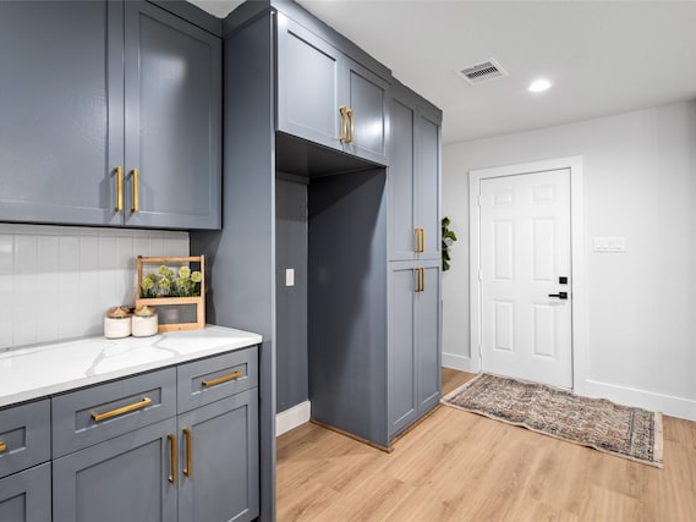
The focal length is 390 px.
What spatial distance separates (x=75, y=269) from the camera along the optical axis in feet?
5.70

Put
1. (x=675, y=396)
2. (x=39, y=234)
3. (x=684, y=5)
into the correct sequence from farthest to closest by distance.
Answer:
(x=675, y=396)
(x=684, y=5)
(x=39, y=234)

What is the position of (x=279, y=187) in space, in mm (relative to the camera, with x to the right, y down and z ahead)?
(-475, -506, 2660)

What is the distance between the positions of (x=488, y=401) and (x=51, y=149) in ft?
11.1

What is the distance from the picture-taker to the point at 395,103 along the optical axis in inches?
103

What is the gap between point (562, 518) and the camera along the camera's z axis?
76.0 inches

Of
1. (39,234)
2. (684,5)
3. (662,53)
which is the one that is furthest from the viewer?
(662,53)

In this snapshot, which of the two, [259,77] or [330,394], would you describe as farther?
[330,394]

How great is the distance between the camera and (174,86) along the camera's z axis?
5.75 feet

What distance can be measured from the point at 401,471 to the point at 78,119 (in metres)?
2.39

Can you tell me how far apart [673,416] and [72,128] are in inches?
170

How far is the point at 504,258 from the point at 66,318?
11.8 feet

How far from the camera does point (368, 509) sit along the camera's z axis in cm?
196

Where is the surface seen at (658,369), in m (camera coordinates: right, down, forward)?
(2.50, 0.88, 3.21)

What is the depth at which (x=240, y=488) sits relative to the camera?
1685 millimetres

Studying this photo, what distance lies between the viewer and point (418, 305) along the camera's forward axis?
9.42 ft

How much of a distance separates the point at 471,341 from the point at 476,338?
0.07 metres

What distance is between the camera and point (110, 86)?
1541 millimetres

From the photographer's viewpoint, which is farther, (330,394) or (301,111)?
(330,394)

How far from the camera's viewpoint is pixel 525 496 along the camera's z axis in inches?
82.8

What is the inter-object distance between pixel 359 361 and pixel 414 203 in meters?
1.17

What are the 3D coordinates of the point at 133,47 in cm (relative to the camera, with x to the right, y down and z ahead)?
(-90, -90, 161)

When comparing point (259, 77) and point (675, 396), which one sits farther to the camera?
point (675, 396)
